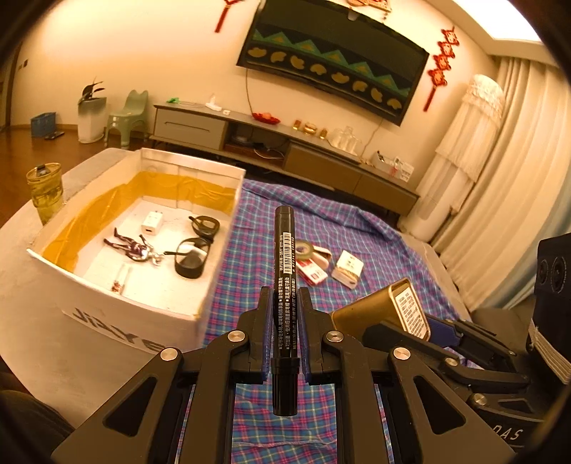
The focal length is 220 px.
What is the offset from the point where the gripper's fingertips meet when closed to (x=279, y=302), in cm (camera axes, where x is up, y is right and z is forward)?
(-0.1, -0.2, -1.3)

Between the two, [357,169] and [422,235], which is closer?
[357,169]

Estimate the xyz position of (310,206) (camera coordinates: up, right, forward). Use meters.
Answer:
(0.083, 0.074, 0.582)

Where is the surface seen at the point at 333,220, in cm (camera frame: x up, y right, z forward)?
(4.7, 13.9, 59.1)

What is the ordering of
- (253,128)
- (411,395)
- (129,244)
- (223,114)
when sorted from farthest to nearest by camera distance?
(253,128), (223,114), (129,244), (411,395)

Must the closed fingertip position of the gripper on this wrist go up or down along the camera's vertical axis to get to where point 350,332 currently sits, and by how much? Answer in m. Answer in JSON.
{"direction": "down", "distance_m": 0.020}

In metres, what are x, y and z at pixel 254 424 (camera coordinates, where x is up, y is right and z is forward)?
(-0.211, -0.031, 0.181)

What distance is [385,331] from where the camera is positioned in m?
0.094

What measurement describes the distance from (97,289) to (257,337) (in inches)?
6.08

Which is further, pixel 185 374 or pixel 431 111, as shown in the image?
pixel 431 111

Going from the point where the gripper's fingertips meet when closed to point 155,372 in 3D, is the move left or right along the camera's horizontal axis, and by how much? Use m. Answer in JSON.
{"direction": "left", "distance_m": 0.042}

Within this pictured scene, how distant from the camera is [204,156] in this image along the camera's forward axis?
1753mm

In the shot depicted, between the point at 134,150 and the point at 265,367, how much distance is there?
6.868 ft

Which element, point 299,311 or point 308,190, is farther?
point 308,190

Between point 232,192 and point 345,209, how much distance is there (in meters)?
0.328

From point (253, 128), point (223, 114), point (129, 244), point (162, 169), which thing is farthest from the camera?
point (253, 128)

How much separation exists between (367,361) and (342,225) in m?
0.552

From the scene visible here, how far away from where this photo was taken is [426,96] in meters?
1.383

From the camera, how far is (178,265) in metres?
0.310

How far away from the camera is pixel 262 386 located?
225 millimetres

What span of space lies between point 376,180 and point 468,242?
1.028 metres

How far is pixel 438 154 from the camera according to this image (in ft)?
4.844

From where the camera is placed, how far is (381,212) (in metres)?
1.776

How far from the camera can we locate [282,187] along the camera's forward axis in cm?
60.4

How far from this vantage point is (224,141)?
1.499 meters

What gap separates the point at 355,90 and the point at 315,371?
1859 mm

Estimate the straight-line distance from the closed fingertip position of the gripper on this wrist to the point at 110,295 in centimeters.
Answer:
14.1
